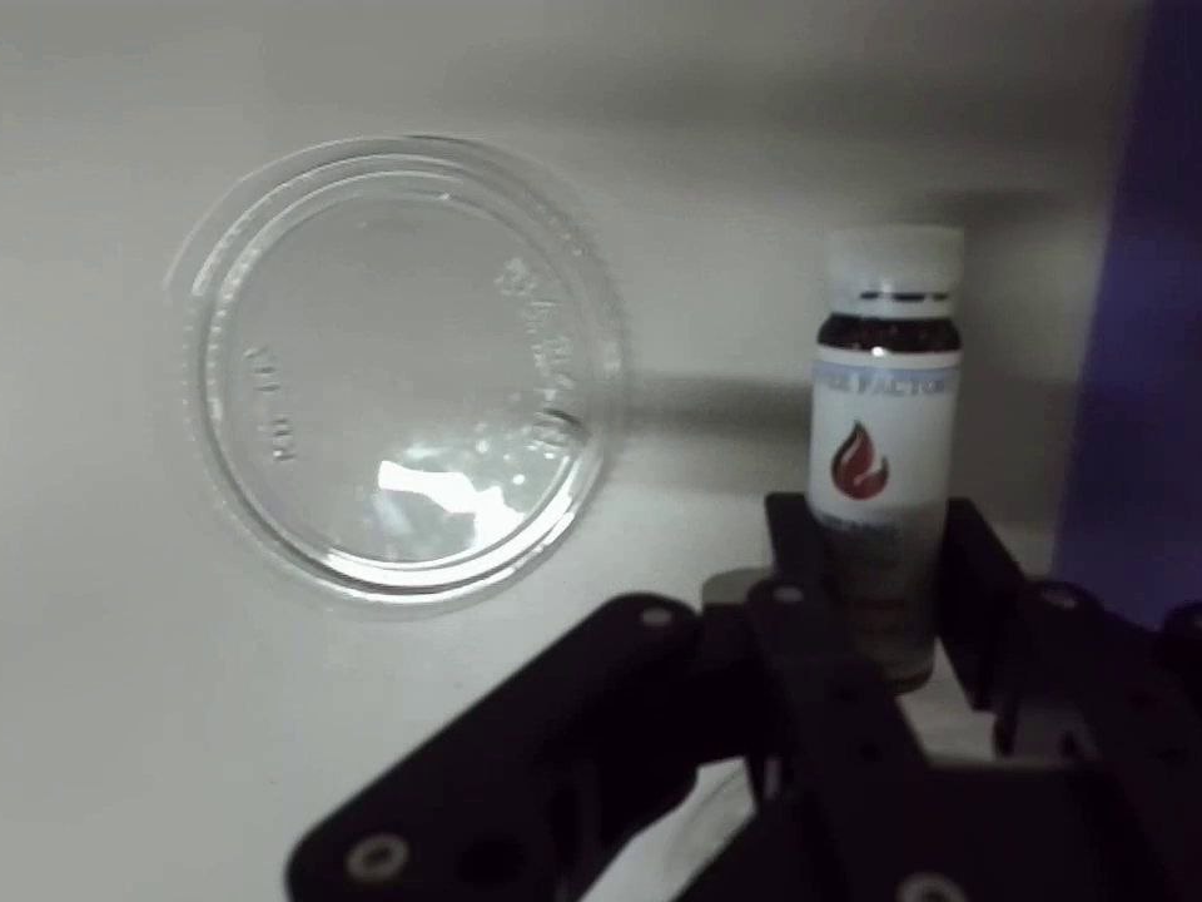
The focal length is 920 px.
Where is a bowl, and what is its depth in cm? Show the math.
Pixel: (391, 357)
Endpoints: (368, 139), (445, 607)
Apparent span = √((445 − 368)² + (607 − 139)²) = 474 px
Real span ≈ 12.4 cm
Distance from the camera = focal length × real span / apparent span = 920 × 12.4 / 474 = 24.1 cm
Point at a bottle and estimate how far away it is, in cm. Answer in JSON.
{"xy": [883, 440], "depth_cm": 14.9}
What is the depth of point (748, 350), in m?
0.238
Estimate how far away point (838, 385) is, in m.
0.152
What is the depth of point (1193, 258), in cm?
22.9
